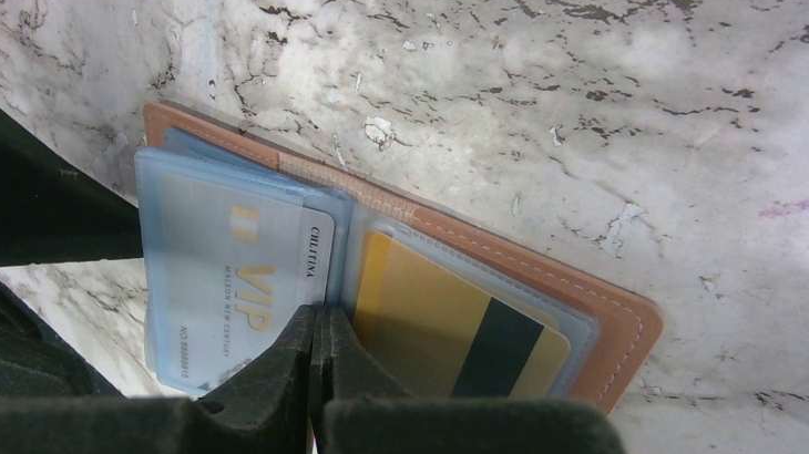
Q1. how far to the card holder near [624, 318] from the fingertips
Measure in inches. Leave out the unit.
A1. 3.2

